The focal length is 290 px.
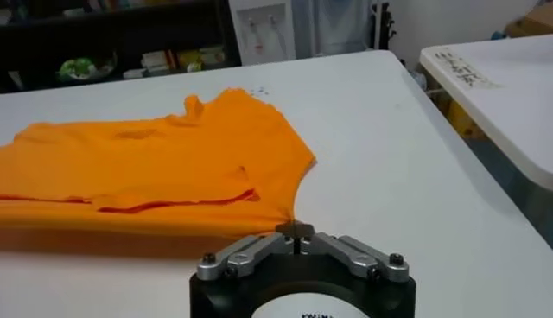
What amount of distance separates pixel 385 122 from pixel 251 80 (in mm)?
313

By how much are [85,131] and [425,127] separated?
552mm

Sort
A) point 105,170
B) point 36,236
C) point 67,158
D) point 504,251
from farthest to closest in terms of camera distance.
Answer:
point 67,158, point 105,170, point 36,236, point 504,251

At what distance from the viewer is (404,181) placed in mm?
317

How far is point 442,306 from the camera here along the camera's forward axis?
211 millimetres

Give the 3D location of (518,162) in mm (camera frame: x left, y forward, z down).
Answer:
(-229, 272, 1)

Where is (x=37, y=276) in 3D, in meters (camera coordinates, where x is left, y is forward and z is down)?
(0.242, 0.283, 0.114)

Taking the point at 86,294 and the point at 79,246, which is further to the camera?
the point at 79,246

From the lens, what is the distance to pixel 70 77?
1734mm

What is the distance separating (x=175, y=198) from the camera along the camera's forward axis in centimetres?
32.3

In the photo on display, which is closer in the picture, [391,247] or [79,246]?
[391,247]

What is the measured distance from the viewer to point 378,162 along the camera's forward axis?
34.7cm

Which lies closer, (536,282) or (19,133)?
(536,282)

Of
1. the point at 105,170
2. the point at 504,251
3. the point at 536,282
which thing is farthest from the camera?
the point at 105,170

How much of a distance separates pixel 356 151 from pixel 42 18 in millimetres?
2213

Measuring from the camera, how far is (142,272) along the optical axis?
272 millimetres

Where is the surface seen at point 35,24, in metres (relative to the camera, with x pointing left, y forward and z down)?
(1.350, 1.575, -0.761)

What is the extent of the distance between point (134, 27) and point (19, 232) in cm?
181.2

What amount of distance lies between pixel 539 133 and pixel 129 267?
430mm

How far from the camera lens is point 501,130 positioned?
0.973 ft

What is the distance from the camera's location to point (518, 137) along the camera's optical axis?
0.934ft

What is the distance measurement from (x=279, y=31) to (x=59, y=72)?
1.382 metres

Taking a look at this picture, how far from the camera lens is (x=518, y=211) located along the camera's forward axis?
0.264 metres
